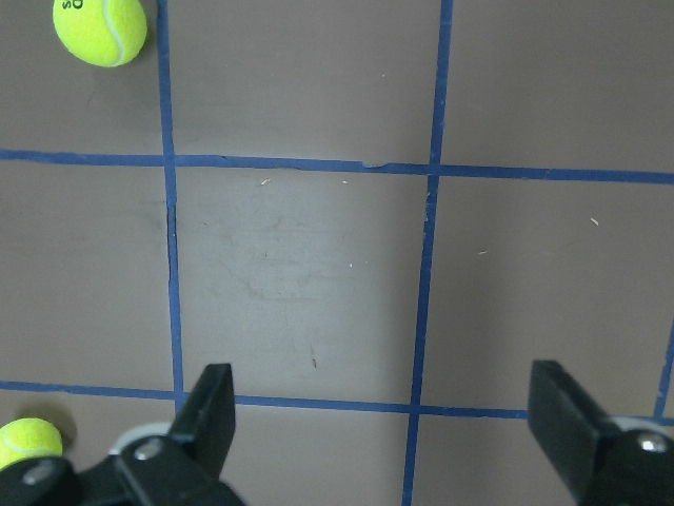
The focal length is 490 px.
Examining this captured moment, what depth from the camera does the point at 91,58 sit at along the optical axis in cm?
38.0

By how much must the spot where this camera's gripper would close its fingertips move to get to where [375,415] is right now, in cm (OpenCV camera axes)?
(1.8, 12.6, 33.5)

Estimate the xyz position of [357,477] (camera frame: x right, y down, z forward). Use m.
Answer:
(0.012, 0.235, 0.511)

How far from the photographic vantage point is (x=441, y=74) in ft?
1.36

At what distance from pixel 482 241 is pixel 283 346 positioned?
0.21m

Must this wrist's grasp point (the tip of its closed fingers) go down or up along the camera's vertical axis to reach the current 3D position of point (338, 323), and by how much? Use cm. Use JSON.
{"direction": "down", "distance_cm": 3.0}

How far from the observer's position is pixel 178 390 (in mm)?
495

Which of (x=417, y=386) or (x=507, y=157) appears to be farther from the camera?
(x=417, y=386)

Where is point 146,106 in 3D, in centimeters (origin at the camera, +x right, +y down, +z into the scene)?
(-17.4, -12.6, 43.1)

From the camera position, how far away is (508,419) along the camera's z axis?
489 mm

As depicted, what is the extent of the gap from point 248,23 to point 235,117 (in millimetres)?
77

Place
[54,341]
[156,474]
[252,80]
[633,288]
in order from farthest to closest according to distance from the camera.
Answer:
[54,341], [633,288], [252,80], [156,474]

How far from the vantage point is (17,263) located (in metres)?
0.47

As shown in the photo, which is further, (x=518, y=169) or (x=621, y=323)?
(x=621, y=323)

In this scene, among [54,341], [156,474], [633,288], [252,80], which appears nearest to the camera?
[156,474]

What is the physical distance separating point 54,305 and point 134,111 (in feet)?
0.68

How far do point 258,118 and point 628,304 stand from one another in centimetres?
37.7

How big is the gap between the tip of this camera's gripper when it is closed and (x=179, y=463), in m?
0.08

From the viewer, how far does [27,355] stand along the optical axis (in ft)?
1.62

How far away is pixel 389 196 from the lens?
0.44 metres

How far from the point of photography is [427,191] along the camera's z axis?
0.44 meters

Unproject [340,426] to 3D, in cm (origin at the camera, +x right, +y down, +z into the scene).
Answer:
(-0.5, 17.7, 49.8)

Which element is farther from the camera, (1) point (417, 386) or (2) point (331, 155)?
(1) point (417, 386)

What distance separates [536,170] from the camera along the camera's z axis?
0.43m

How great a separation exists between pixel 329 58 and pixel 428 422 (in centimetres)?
35.6

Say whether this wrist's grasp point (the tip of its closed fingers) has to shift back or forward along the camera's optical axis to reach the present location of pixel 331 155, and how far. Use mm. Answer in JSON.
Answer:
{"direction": "forward", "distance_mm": 275}

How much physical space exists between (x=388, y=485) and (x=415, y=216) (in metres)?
0.28
